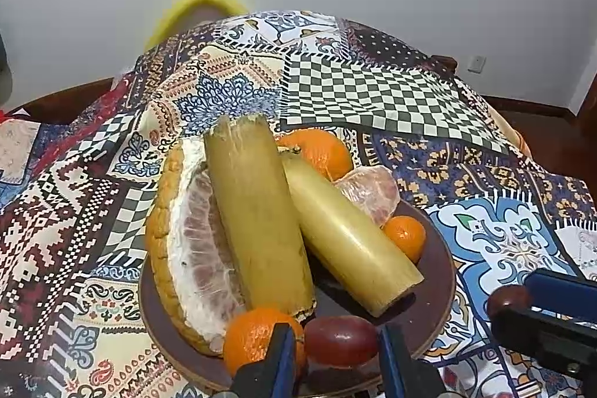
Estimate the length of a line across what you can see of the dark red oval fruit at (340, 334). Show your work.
Real size ≈ 1.8 cm
Opposite edges: (340, 315), (342, 369)
Apparent size = sqrt((342 - 340)^2 + (369 - 315)^2) = 54 px
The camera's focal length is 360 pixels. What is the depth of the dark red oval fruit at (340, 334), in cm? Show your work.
Distance from the camera = focal length * real size / apparent size = 360 * 1.8 / 54 = 12.0 cm
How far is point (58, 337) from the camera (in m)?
0.154
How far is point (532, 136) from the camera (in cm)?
165.5
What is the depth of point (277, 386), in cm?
8.5
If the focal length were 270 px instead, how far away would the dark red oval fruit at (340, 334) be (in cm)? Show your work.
Distance from the camera = focal length * real size / apparent size = 270 * 1.8 / 54 = 9.0 cm
